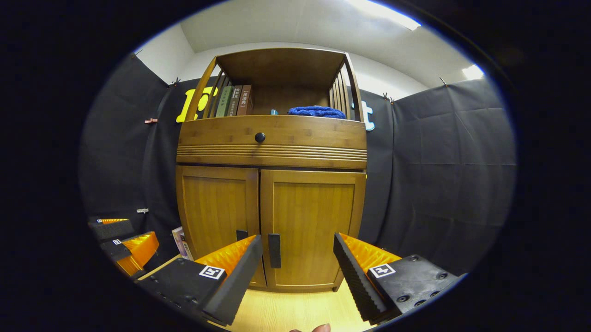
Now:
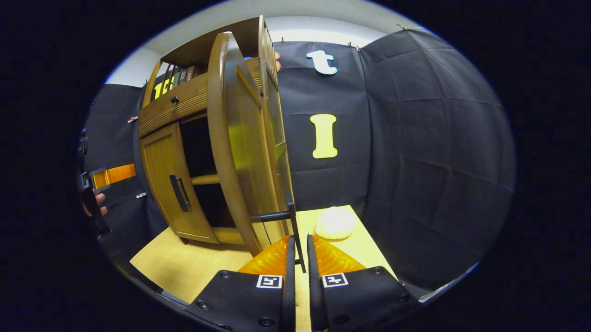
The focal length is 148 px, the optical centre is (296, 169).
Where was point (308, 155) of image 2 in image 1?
hidden
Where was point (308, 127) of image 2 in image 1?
hidden
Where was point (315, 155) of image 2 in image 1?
hidden
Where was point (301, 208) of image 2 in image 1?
hidden
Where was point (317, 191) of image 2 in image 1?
hidden
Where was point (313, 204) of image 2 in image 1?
hidden
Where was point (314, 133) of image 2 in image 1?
hidden
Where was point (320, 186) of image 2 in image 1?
hidden
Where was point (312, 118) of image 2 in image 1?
hidden
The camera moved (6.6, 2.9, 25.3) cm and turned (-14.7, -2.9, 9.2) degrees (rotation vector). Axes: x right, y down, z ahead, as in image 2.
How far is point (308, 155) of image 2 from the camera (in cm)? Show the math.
Match in image 1: hidden, so can't triangulate
Estimated depth ≈ 90.6 cm
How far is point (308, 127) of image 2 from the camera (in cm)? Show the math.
Match in image 1: hidden, so can't triangulate
Estimated depth ≈ 86.9 cm
